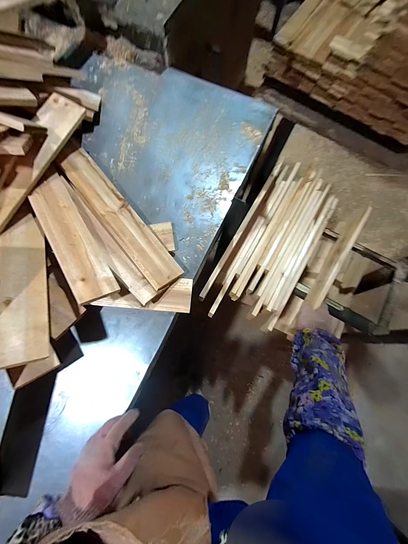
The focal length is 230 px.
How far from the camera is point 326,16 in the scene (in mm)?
1221

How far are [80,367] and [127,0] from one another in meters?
0.96

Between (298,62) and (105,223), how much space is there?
56.54 inches

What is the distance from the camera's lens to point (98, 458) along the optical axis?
371mm

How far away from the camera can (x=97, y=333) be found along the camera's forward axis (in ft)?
1.77

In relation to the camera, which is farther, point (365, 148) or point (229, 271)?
point (365, 148)

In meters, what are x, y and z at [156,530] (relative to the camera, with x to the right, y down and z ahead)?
(-0.049, 0.268, 0.240)

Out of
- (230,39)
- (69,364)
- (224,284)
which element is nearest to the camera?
(69,364)

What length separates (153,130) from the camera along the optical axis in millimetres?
665

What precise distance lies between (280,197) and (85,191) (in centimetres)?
60.9

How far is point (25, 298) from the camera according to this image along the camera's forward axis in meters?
0.43

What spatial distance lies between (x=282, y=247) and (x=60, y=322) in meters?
0.65

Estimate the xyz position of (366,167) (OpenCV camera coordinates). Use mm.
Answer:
(1043, -668, 1484)

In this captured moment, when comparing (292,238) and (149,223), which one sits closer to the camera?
(149,223)

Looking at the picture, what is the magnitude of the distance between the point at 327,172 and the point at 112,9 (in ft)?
4.25

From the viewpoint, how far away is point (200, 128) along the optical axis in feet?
2.21

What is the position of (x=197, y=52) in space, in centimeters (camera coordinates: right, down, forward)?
(-2.5, -83.4, 88.0)

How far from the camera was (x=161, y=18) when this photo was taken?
621 mm

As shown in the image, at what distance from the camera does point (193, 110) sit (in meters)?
0.69

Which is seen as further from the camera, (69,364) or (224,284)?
(224,284)

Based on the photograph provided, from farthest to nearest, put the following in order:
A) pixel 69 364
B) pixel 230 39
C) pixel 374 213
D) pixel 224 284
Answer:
pixel 374 213, pixel 230 39, pixel 224 284, pixel 69 364

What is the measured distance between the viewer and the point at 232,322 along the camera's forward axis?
4.007 feet

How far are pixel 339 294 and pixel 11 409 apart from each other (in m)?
1.15
